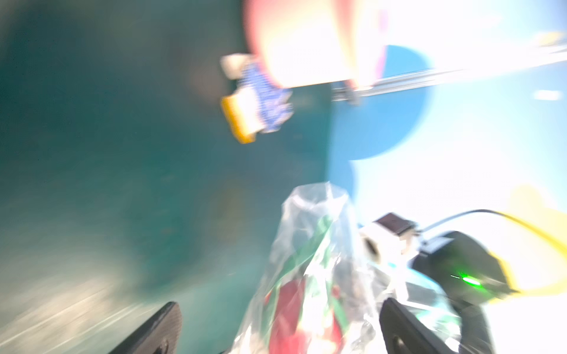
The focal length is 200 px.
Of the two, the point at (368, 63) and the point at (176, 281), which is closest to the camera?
The point at (176, 281).

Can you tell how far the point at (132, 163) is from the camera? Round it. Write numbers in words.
Twenty centimetres.

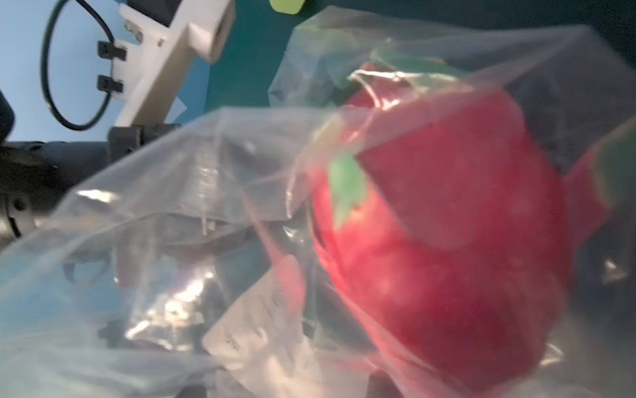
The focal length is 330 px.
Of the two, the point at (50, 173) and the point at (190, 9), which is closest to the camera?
The point at (50, 173).

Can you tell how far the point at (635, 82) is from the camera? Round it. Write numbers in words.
Thirteen centimetres.

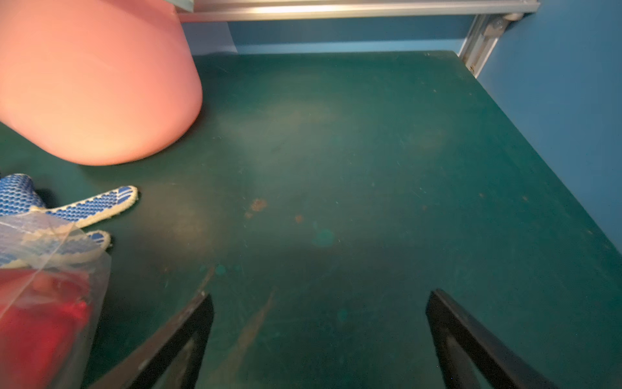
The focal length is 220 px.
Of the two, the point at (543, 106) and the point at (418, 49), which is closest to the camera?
The point at (543, 106).

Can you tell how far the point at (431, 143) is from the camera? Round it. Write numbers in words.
Twenty-five centimetres.

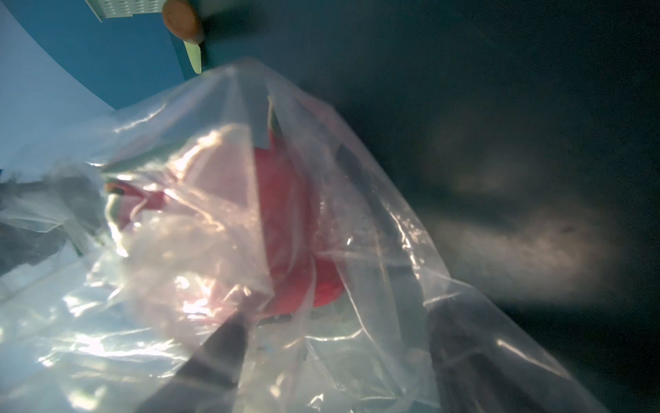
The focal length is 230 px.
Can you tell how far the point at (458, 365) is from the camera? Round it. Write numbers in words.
Seven centimetres.

